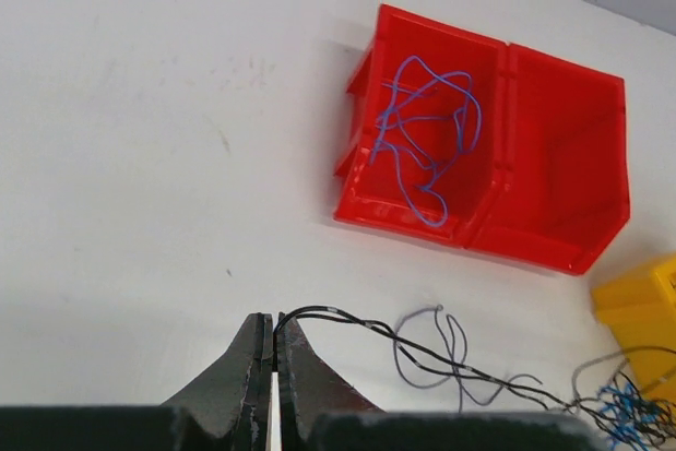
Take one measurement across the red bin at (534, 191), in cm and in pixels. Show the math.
Real size ≈ 18.2 cm
Edge pixels: (466, 248), (513, 45)
Size in the image = √((513 − 466)² + (248 − 45)²) = 208 px
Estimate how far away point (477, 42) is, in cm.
40.7
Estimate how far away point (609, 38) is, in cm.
55.0
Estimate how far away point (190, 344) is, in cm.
38.1
